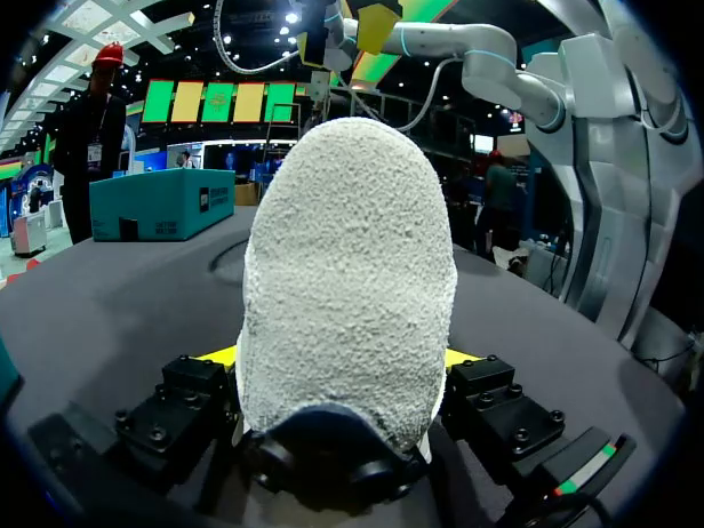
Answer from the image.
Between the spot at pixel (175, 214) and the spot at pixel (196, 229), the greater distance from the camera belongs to the spot at pixel (196, 229).
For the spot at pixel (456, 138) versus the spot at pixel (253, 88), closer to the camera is the spot at pixel (456, 138).
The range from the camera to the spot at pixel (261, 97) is 4.02 m.
